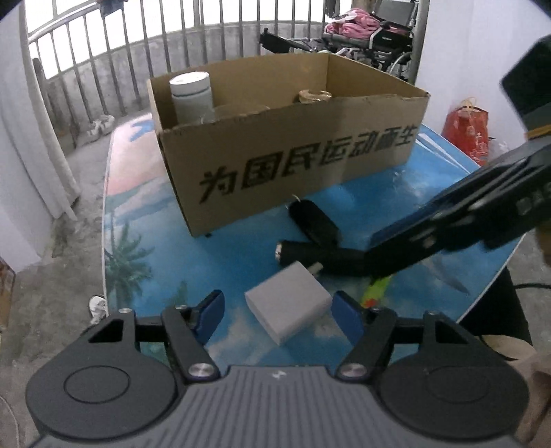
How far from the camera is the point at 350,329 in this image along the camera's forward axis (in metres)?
0.108

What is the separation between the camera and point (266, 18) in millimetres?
1557

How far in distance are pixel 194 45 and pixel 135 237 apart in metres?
2.070

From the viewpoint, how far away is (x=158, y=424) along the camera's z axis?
37 millimetres

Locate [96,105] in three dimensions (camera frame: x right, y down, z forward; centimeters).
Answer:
(-149.4, -108.1, 153.8)

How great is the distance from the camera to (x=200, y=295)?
20.4 cm

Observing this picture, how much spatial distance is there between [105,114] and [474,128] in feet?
8.487

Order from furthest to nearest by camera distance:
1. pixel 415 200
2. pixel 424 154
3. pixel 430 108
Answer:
pixel 430 108 → pixel 424 154 → pixel 415 200

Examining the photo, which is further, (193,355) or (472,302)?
(472,302)

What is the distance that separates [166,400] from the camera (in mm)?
45

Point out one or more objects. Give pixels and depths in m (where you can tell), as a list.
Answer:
- white flask [191,97]: 0.270 m
- gold-lidded jar [315,95]
- blue table [145,248]: 0.235 m
- white charger block [288,310]: 0.169 m
- wheelchair [389,34]: 1.132 m
- cardboard box [293,162]: 0.229 m

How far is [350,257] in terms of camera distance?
0.203 metres

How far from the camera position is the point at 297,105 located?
0.603ft

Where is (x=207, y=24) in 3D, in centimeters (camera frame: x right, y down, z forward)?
(-54.3, -165.3, 145.3)

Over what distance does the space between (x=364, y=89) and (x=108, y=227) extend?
1.346ft

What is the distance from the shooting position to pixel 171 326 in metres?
0.084

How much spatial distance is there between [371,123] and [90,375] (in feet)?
0.930

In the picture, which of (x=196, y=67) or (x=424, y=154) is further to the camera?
(x=424, y=154)
